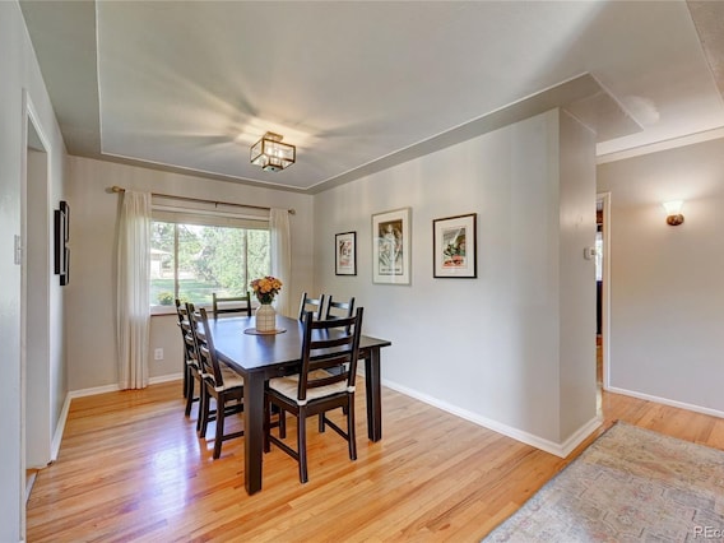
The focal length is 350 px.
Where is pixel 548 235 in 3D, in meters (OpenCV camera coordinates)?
(1.32, -0.26, 2.45)

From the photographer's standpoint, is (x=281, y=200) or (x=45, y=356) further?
(x=281, y=200)

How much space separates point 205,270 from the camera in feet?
14.4

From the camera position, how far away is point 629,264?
3465mm

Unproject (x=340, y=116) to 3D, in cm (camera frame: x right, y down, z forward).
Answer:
(-16, -117, 266)

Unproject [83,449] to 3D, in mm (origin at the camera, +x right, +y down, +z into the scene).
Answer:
(-1972, 1260, 2527)

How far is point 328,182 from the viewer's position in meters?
4.53

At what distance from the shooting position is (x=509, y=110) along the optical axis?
8.04 ft

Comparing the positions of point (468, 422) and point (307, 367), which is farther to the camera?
point (468, 422)

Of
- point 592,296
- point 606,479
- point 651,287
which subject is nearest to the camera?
point 606,479

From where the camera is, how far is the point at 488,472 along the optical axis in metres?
2.22

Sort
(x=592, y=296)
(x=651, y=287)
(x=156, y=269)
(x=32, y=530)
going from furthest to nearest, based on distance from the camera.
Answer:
(x=156, y=269) → (x=651, y=287) → (x=592, y=296) → (x=32, y=530)

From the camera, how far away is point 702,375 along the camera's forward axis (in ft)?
9.98

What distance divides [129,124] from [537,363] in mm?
3609

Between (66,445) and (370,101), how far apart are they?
3.27 m

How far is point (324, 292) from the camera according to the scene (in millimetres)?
5046

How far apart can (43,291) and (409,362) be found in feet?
9.76

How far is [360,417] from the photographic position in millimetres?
3051

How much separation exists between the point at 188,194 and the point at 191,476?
3129 mm

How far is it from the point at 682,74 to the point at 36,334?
167 inches

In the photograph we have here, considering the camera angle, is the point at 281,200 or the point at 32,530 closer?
the point at 32,530

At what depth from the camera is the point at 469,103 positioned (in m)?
2.41

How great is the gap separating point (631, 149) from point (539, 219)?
1.83 meters
